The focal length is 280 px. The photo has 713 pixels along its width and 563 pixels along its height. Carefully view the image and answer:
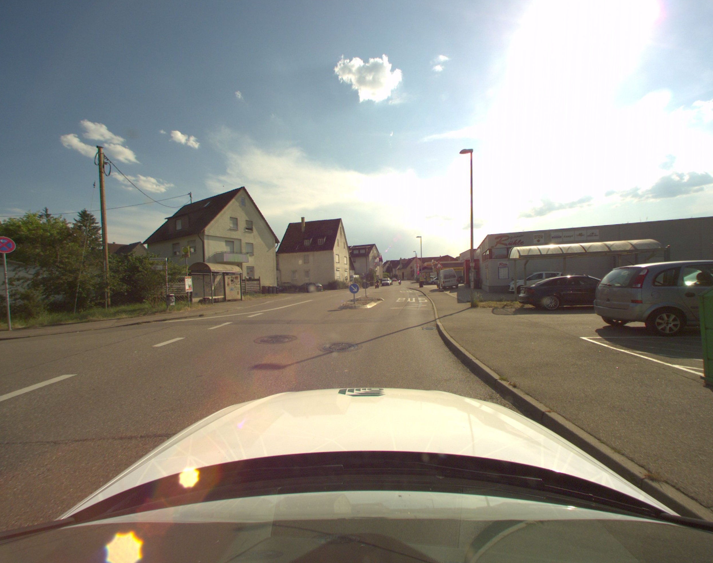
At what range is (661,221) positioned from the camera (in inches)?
743

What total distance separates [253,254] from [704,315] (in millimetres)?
33559

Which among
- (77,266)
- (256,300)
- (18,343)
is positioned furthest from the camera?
(256,300)

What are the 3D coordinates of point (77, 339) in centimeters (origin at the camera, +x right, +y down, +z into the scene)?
(-871, 179, 864)

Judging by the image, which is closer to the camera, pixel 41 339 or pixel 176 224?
pixel 41 339

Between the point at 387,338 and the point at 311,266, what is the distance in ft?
135

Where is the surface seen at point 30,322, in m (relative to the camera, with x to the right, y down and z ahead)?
(-13.86, 1.74, 11.79)

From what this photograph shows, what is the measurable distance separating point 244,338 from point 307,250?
4044 cm

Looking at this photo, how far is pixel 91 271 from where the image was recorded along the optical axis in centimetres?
1440

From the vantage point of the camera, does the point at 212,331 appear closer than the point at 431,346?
No

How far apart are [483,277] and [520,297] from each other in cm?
1642

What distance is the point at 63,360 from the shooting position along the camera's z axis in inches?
237

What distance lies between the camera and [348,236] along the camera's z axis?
5486 cm

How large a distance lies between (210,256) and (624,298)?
99.3 ft

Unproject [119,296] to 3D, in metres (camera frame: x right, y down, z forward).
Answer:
(-15.43, 0.94, 18.02)

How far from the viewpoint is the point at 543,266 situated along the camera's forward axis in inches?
836

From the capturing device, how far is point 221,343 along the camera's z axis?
7.39m

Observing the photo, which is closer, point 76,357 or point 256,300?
point 76,357

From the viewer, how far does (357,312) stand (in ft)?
44.9

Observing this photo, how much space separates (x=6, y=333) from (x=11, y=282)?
7.50 m

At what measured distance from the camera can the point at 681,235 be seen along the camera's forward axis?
18542 mm

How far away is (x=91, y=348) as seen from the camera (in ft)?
23.8

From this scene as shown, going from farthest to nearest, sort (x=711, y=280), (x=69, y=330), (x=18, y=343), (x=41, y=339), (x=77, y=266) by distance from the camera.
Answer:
(x=77, y=266) > (x=69, y=330) > (x=41, y=339) > (x=18, y=343) > (x=711, y=280)
